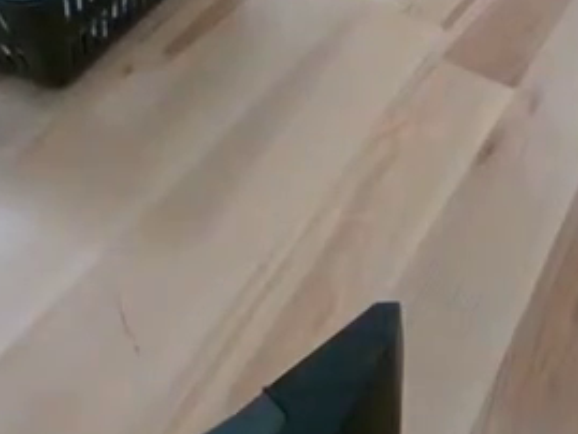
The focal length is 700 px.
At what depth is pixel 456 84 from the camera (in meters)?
0.31

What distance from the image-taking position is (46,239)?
0.26 m

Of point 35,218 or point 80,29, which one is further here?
point 80,29

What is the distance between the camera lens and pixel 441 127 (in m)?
0.29

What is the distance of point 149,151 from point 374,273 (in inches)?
3.94

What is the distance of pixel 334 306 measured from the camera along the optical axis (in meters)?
0.24

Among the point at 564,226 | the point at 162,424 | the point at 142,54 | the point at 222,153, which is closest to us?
the point at 162,424

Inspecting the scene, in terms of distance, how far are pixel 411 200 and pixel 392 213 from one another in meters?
0.01

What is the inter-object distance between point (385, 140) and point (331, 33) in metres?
0.07

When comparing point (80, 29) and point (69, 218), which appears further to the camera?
point (80, 29)

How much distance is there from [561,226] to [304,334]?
0.11 m

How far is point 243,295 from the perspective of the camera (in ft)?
0.79

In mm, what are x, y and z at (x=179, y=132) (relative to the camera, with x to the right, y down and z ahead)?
(-41, -33, 289)

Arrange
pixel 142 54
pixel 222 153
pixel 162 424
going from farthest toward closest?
pixel 142 54
pixel 222 153
pixel 162 424

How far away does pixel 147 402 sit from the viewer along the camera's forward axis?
21.8 centimetres

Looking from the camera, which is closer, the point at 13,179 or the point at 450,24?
the point at 13,179

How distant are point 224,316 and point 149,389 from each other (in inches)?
1.25

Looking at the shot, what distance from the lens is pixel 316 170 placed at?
0.28m

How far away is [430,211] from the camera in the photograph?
262 millimetres

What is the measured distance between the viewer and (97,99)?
300 millimetres

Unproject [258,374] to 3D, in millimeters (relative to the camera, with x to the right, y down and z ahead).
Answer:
(-8, 49, 222)

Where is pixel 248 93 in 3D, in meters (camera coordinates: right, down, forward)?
(-0.015, -0.052, 0.304)

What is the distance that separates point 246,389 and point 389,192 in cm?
9.4
